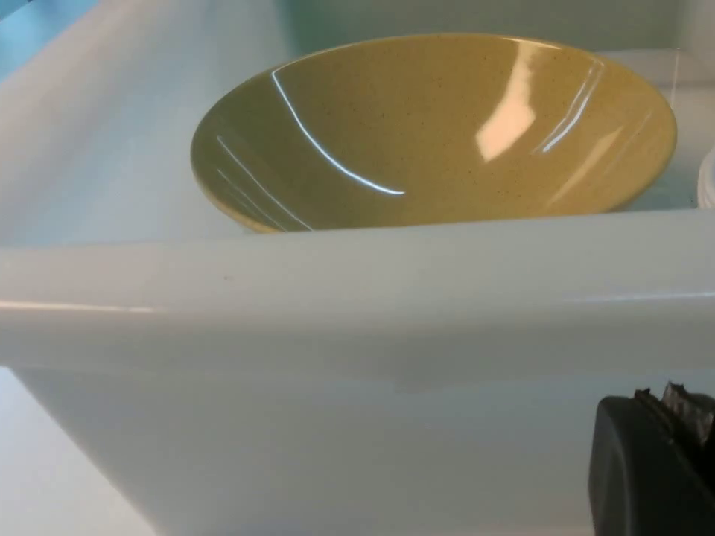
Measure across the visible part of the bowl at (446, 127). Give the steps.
Real size: about 21.7 cm
Edges: (192, 144), (673, 114)
Size in pixels = sqrt((673 - 192)^2 + (144 - 114)^2) = 482 px
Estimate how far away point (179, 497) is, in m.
0.216
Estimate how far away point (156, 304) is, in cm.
13.5
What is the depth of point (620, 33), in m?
0.588
